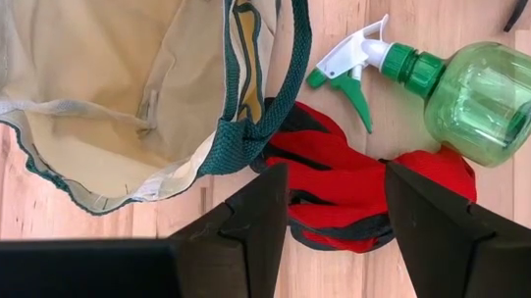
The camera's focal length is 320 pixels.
Am I, at my fingertips, closer than 30 centimeters to the green spray bottle at (x=474, y=92)? Answer yes or no.
yes
Am I, at my fingertips, closer than 30 centimeters to the red gloves at (x=337, y=180)? Answer yes or no.
yes
